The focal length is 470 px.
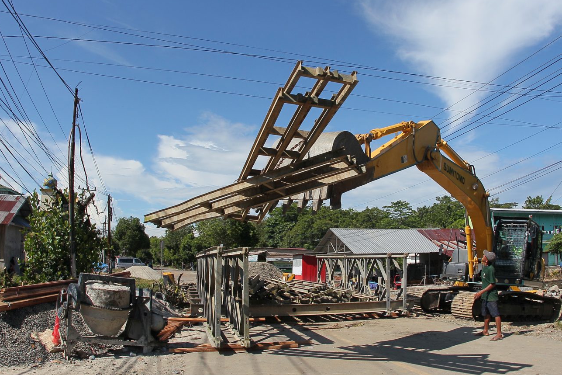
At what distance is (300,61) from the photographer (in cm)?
606

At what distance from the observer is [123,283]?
8336 millimetres

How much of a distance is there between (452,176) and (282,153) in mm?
6509

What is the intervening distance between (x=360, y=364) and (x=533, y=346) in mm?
3890

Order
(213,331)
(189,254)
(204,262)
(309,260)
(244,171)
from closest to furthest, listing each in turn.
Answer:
(244,171), (213,331), (204,262), (309,260), (189,254)

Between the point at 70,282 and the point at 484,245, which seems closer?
the point at 70,282

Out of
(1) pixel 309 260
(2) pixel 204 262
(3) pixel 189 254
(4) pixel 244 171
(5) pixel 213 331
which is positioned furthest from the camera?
(3) pixel 189 254

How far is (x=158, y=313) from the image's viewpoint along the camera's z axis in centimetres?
863

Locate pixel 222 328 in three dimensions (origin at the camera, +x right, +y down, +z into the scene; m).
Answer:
(-1.39, 3.33, 10.99)

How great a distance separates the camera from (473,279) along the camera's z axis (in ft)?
44.3

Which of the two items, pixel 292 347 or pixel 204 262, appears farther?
pixel 204 262

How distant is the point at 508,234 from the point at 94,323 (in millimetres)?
10733

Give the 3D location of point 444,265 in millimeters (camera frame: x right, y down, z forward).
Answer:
(5277, 2518, 15080)

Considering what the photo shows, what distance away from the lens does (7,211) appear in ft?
67.9

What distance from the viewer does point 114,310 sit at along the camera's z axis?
7.89m

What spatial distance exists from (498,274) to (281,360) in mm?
7691

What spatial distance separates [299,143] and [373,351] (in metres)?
4.07

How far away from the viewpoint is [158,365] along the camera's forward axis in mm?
7410

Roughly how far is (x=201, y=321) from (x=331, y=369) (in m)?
4.93

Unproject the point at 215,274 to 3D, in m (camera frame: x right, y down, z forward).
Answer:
(-1.26, 1.68, 8.98)

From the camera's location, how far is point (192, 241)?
64.0 m

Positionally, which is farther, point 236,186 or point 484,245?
point 484,245

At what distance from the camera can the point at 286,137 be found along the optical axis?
22.4 ft
